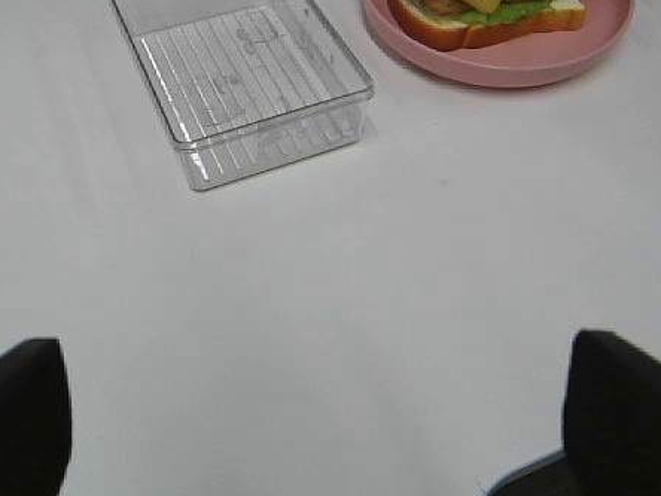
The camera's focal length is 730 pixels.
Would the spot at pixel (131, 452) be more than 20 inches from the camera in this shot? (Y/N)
N
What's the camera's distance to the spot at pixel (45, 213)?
17.9 inches
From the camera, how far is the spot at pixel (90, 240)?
17.4 inches
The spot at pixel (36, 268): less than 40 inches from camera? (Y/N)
Y
